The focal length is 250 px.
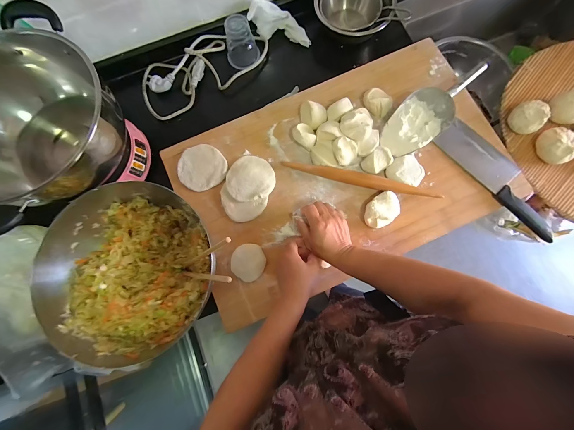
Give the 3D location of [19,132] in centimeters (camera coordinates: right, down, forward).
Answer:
(-46.7, -14.4, 43.6)

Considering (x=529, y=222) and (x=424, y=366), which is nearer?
(x=424, y=366)

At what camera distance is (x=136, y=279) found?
1.430ft

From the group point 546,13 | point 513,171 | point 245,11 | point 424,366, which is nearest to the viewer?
point 424,366

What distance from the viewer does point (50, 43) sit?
1.250ft

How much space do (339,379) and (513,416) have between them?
12.3 cm

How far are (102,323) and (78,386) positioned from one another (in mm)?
369

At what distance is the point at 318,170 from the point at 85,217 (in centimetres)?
42.6

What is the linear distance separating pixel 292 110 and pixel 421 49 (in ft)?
1.054

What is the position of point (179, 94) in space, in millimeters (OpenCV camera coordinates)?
(-254, -285, 590)

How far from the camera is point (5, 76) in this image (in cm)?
37.3

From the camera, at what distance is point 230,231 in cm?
49.5

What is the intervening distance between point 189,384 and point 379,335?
44.82 inches

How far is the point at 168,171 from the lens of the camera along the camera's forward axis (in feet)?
1.699

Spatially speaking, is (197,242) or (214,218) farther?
(214,218)

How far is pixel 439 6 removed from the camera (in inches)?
26.51

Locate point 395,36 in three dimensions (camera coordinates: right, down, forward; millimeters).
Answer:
(260, -427, 596)

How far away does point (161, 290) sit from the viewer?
1.400 ft

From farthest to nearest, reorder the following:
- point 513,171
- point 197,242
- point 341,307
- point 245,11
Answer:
point 245,11
point 513,171
point 197,242
point 341,307

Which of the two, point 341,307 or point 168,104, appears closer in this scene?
point 341,307

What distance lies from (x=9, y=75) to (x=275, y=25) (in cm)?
49.6

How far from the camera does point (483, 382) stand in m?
0.184

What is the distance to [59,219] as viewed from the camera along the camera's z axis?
0.400m
